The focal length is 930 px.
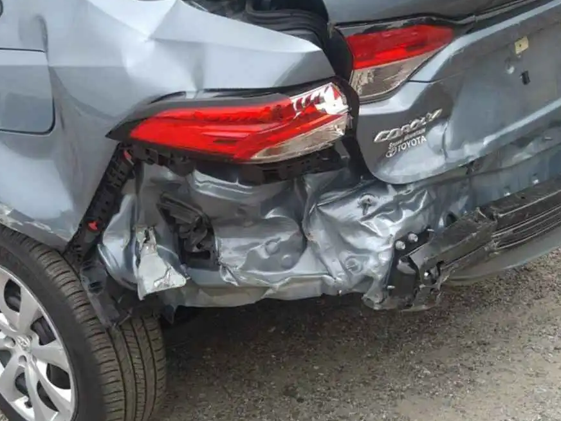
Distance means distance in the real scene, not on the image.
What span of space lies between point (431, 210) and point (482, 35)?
0.47 m

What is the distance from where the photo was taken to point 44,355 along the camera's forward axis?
2.79 meters

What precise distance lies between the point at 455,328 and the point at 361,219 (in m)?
1.24

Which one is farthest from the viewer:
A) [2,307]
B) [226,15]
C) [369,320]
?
[369,320]

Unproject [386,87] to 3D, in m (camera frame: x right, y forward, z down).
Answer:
(0.26, 2.33, -0.30)

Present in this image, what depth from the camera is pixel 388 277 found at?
2336 mm

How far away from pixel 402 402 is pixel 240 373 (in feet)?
1.94

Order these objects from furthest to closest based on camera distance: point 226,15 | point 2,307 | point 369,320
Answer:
point 369,320
point 2,307
point 226,15

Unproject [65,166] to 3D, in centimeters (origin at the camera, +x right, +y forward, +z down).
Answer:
(-58, 248, -12)

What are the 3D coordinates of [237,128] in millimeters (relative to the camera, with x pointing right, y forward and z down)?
(-102, 2183, -190)

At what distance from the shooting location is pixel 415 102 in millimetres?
2351

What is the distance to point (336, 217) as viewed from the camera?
2.33 meters

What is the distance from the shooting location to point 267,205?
2335 millimetres

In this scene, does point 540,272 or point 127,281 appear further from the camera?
point 540,272

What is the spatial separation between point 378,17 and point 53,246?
3.54 ft

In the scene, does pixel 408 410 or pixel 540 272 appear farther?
pixel 540 272

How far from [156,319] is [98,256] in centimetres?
32

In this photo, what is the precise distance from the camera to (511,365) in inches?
126

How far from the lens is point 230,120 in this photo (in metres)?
2.19

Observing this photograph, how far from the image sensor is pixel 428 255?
2.35 metres

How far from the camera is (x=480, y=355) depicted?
129 inches

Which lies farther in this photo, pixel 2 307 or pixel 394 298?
pixel 2 307

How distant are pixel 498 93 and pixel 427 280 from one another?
0.58 meters
